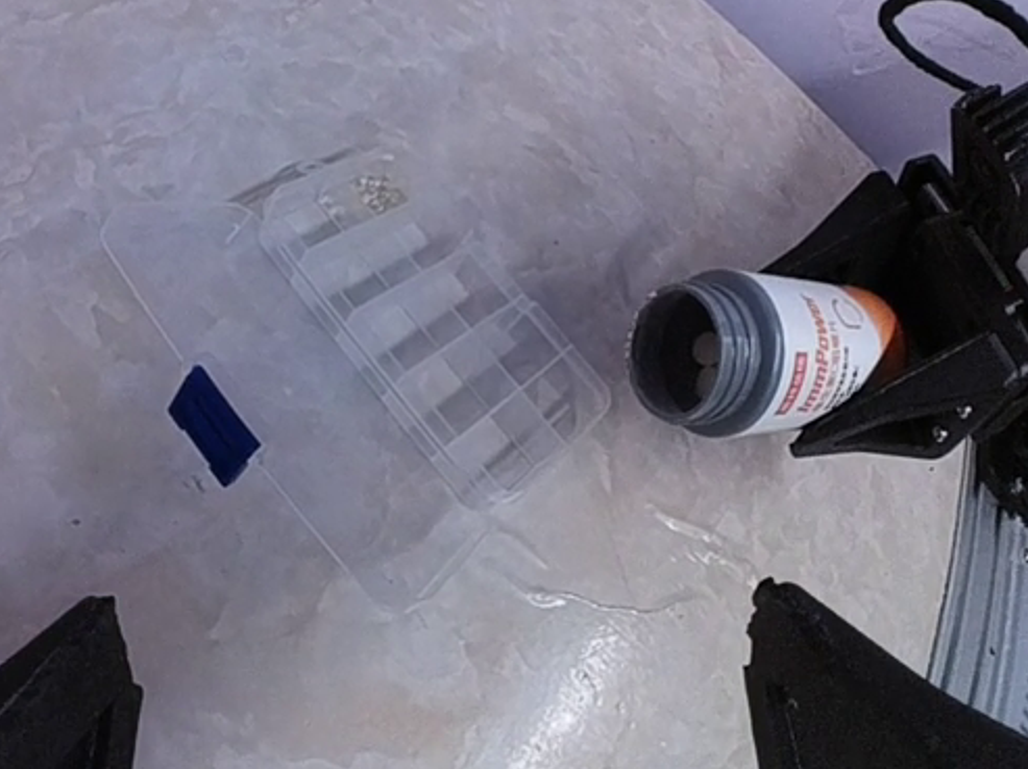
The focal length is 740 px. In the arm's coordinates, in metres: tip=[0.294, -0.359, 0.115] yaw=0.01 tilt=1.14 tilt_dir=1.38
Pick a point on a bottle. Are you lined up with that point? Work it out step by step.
Bottle: at (741, 353)
Spot straight below the gripper: (281, 691)
Error right in the image ~ 0.102 m
Error up in the image ~ 0.081 m
Image right, in the arm's axes = (cos(yaw), sin(yaw)) = (cos(0.01), sin(0.01)) = (1.000, 0.010)
Image up, in the arm's axes = (-sin(yaw), cos(yaw)) = (-0.010, 1.000)
Move = error right * image right + error up * image up = 0.102 * (1.000, 0.010) + 0.081 * (-0.010, 1.000) = (0.101, 0.082) m
New position = tip + move = (0.294, -0.359) + (0.101, 0.082) = (0.395, -0.277) m
Distance to move = sqrt(0.101**2 + 0.082**2) = 0.130 m
Lined up (within 0.02 m)? 0.130 >= 0.02, so no
